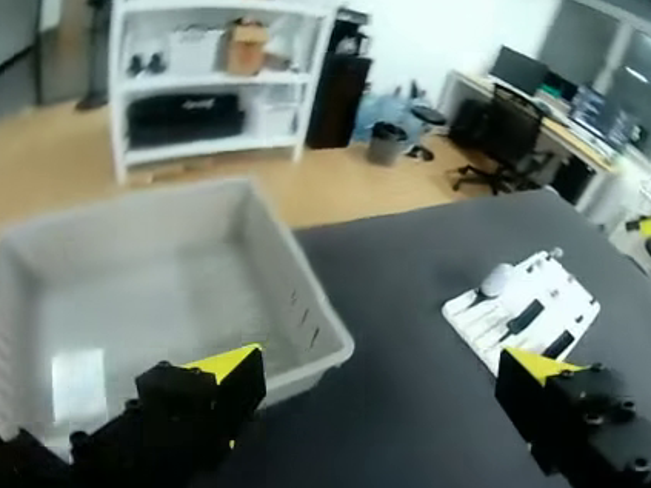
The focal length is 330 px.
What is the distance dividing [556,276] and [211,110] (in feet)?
6.092

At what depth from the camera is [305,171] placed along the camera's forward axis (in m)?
2.019

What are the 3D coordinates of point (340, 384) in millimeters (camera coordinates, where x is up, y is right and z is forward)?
(-130, 11, 282)

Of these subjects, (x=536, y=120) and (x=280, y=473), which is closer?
(x=280, y=473)

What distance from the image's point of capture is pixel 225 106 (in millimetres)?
1781

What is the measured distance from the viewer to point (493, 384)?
29.6 cm

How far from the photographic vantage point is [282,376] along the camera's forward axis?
8.16 inches

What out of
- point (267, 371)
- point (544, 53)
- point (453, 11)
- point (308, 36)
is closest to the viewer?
point (267, 371)

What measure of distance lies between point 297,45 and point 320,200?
108.0cm

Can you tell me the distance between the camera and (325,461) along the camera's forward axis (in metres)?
0.224

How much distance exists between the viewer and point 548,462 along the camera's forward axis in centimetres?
5.6

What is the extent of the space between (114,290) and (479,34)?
127.10 inches

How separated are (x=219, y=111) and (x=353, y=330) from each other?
1777 mm

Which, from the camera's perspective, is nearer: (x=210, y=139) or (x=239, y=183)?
(x=239, y=183)

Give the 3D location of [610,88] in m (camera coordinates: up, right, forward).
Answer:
(1.461, 2.571, 1.858)

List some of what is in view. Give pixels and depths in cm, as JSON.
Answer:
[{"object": "distant case", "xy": [496, 282], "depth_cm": 35.3}, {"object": "box", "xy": [311, 302], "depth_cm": 26.5}]

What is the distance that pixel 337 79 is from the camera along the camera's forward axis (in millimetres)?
1929

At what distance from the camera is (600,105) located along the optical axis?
1654mm
